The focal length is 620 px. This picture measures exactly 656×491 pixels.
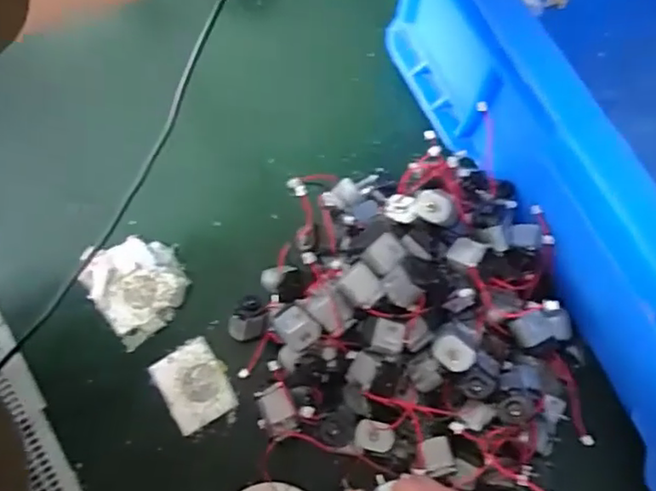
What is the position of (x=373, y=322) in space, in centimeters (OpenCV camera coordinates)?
(2.3, 3.9, 31.4)

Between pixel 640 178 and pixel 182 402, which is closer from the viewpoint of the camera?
pixel 640 178

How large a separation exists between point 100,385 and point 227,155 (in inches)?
6.34

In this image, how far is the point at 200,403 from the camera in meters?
0.360

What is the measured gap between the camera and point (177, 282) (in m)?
0.379

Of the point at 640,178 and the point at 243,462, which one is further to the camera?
the point at 243,462

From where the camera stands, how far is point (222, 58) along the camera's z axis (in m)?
0.418

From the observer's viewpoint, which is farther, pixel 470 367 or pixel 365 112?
pixel 365 112

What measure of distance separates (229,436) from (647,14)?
405mm

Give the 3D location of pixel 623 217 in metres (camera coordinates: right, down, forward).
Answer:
(0.120, -0.011, 0.252)

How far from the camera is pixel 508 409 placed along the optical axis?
29.5 cm

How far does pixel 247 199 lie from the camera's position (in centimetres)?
39.7

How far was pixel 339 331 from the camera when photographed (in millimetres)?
317

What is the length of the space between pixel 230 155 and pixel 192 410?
161mm

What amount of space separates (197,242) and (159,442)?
0.404 feet

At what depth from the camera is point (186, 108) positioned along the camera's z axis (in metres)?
0.395

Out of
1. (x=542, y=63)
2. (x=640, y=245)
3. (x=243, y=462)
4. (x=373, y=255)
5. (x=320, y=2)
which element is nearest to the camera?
(x=640, y=245)

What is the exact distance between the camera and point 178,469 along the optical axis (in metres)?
0.352

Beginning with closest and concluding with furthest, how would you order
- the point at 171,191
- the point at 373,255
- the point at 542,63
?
1. the point at 542,63
2. the point at 373,255
3. the point at 171,191

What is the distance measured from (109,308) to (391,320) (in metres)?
0.176

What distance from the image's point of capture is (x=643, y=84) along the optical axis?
43.1cm

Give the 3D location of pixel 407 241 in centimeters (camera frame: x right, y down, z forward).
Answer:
(4.2, -0.2, 32.7)

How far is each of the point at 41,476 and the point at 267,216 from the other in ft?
0.652
